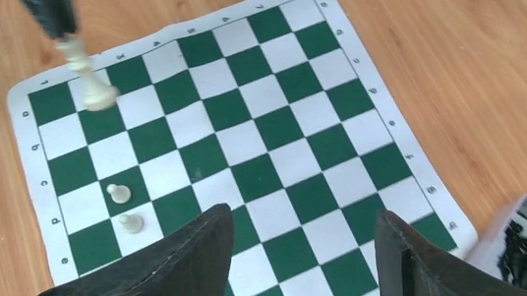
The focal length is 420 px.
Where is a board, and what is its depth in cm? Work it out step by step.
Location: (255, 123)
Edges: (51, 274), (394, 101)
Size in the image = √((394 - 51)² + (274 - 101)²) = 384 px
Actual size ≈ 33.6 cm
Depth = focal length · actual size / size in the image = 420 · 33.6 / 384 = 36.8 cm
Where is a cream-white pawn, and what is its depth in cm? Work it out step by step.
Location: (101, 93)
Edges: (71, 36), (106, 107)
Size in the image = √((106 - 71)² + (107 - 36)²) = 79 px
Actual size ≈ 4.1 cm
Depth = focal length · actual size / size in the image = 420 · 4.1 / 79 = 21.8 cm
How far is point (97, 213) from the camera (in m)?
0.364
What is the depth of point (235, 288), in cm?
34.7
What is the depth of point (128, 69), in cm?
41.1
